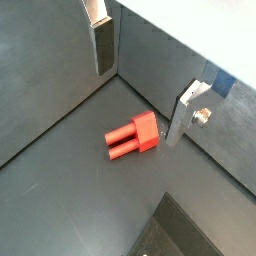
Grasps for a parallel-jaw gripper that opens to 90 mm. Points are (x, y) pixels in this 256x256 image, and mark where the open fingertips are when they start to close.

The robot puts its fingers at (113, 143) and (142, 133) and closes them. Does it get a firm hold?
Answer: No

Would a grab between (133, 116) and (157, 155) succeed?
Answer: Yes

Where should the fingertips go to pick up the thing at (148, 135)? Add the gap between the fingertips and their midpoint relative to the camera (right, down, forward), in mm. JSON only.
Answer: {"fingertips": [[127, 120], [135, 154]], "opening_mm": 63, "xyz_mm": [13, 11, 318]}

